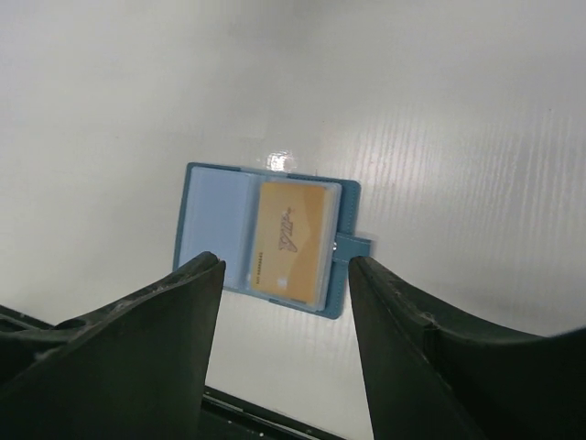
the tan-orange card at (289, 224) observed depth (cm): 27.5
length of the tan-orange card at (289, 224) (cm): 8.7
